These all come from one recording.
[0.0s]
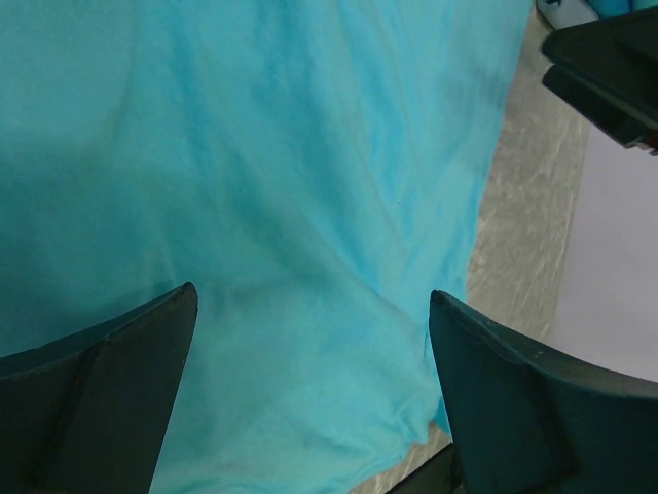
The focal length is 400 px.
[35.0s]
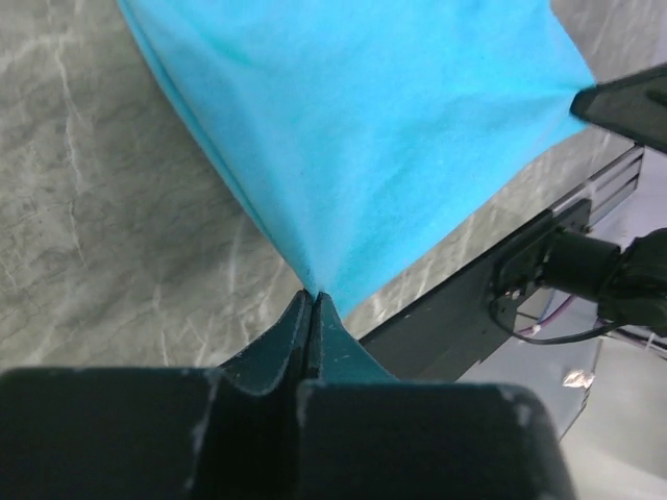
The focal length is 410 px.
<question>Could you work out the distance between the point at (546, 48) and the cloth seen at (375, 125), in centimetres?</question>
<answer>11.6</answer>
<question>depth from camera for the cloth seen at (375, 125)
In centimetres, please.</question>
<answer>19.3</answer>
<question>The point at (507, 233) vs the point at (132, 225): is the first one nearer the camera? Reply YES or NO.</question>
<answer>NO</answer>
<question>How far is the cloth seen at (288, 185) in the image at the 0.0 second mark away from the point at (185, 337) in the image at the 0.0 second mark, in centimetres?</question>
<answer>10.7</answer>
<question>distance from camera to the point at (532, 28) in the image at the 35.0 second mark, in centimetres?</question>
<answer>22.3</answer>
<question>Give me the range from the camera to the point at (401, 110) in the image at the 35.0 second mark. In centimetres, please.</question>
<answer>20.0</answer>
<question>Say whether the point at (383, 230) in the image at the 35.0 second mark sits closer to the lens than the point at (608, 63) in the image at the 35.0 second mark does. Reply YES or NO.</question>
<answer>YES</answer>
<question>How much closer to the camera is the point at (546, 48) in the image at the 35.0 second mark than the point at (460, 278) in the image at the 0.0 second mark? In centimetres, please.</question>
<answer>16.8</answer>
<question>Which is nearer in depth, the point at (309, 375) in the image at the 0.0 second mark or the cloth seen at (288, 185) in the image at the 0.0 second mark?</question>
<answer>cloth seen at (288, 185) in the image at the 0.0 second mark</answer>
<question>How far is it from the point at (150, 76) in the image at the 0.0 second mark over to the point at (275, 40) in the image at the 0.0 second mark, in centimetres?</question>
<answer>6.7</answer>
